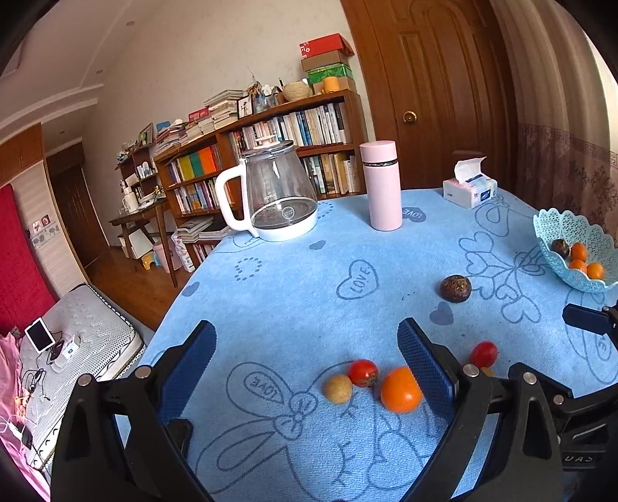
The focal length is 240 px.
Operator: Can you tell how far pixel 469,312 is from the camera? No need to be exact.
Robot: 9 inches
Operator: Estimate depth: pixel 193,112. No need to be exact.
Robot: 48 inches
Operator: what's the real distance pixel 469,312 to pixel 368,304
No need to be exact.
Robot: 5 inches
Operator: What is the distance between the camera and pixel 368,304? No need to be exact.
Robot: 11 inches
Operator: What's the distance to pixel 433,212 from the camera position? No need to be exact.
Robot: 18 inches
